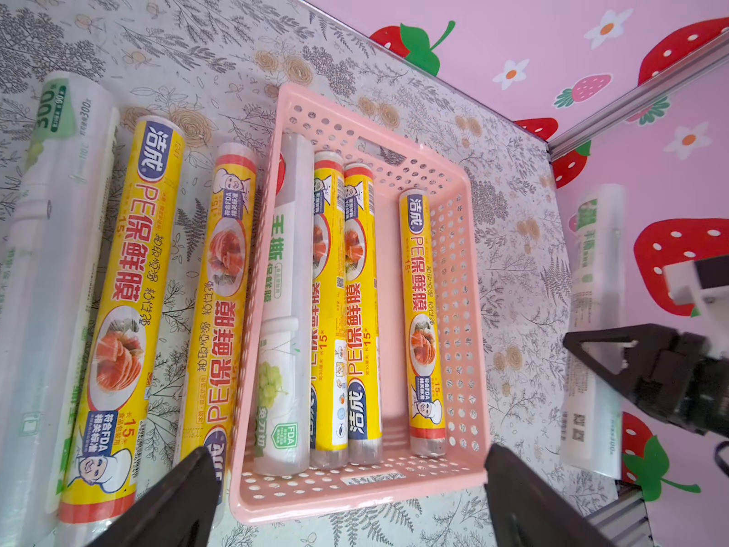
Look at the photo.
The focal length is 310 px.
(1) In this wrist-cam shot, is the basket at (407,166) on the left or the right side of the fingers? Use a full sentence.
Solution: The lateral correction needed for the basket at (407,166) is to the right.
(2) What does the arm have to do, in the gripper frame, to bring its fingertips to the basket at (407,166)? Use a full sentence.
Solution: In the end effector's own frame, reaching the basket at (407,166) takes a move of 6.4 cm right, 3.7 cm up and 33.8 cm forward.
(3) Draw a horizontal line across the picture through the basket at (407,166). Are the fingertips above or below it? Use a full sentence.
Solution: In the picture, the fingertips are below the basket at (407,166).
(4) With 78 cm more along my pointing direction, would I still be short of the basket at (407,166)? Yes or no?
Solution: no
